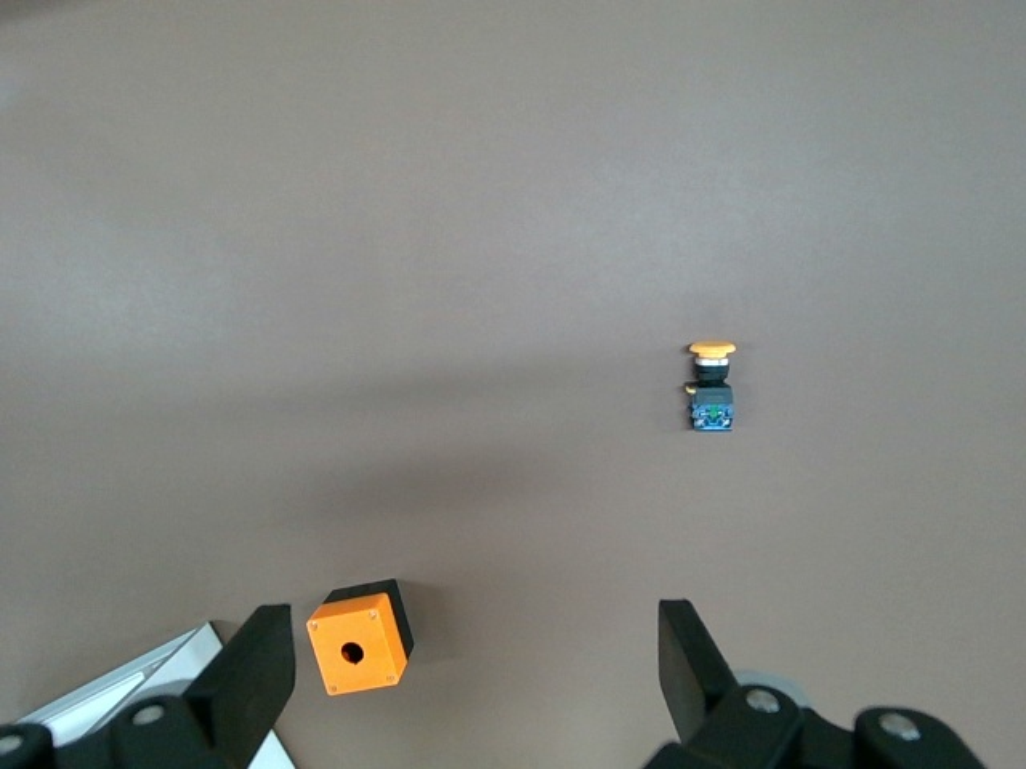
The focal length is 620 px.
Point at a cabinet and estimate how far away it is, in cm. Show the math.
Pixel: (359, 638)
Edge pixels: (348, 588), (373, 689)
Size in the image = √((373 - 348)² + (689 - 588)²) = 104 px
Actual size ≈ 9.9 cm
Distance = focal length × actual size / size in the image = 620 × 9.9 / 104 = 59.0 cm
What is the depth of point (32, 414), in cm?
64.0
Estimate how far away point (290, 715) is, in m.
0.67
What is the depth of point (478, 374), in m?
0.59
